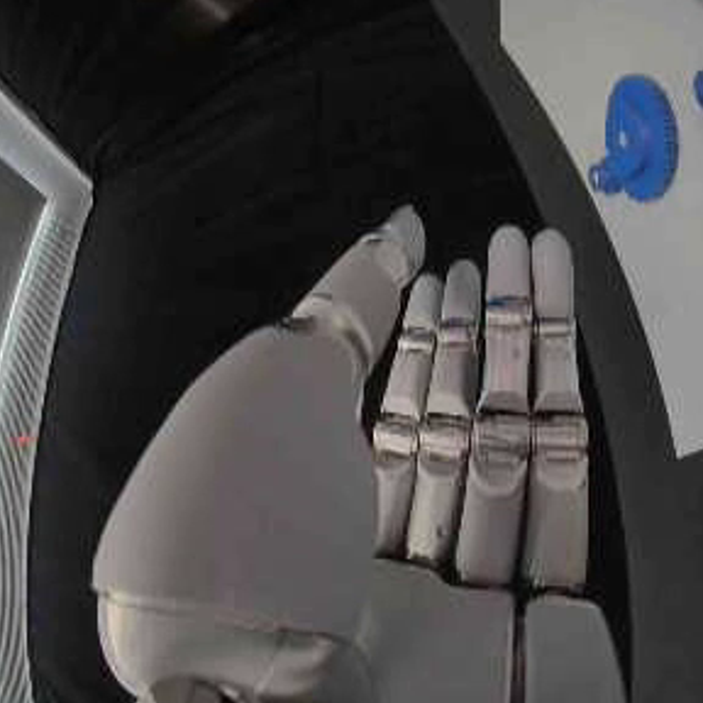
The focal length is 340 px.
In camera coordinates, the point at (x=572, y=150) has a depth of 0.23 m.
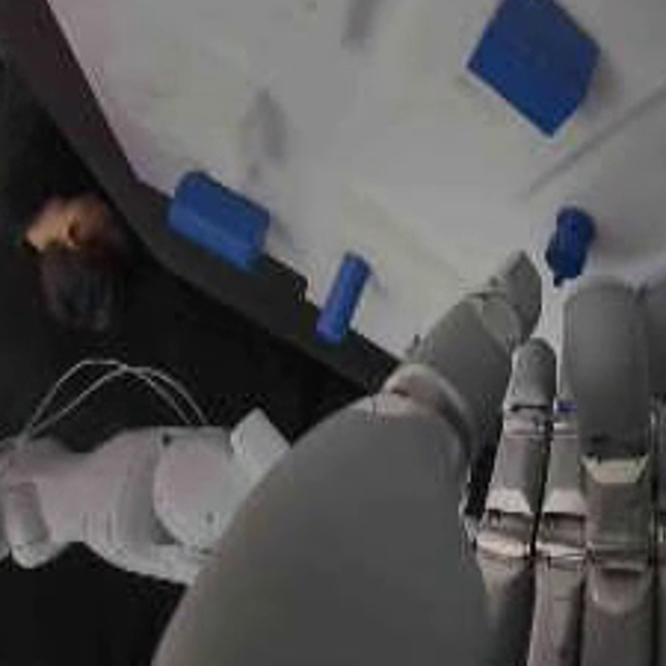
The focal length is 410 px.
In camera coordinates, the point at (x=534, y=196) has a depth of 0.12 m.
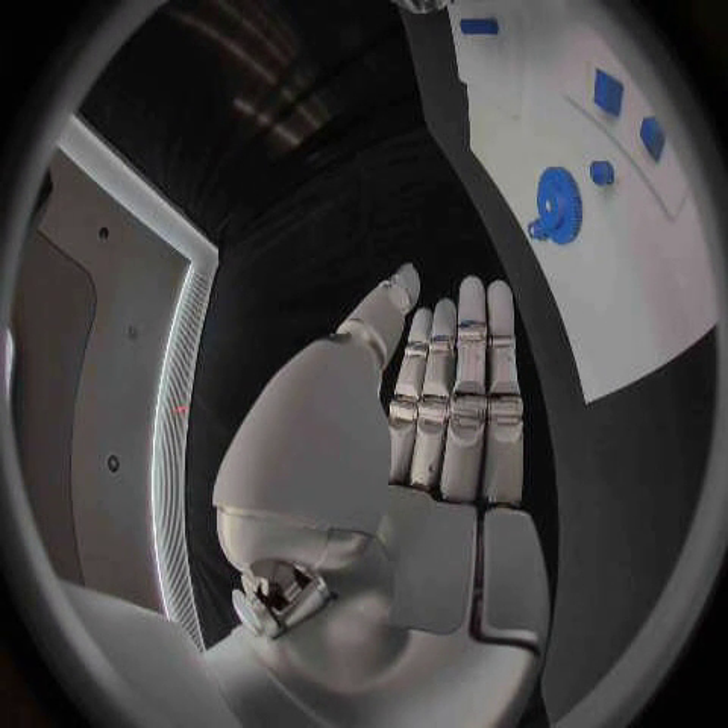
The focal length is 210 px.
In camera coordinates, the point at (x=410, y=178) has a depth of 0.92 m.
